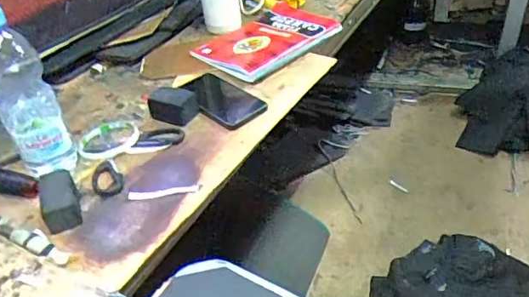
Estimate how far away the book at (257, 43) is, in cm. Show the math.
Opposite edges: (190, 53), (341, 24)
Actual size ≈ 30.4 cm
Apparent size = sqrt((341 - 190)^2 + (53 - 24)^2) = 154 px
Focal length ≈ 480 px
Depth = focal length * actual size / apparent size = 480 * 30.4 / 154 = 94.8 cm
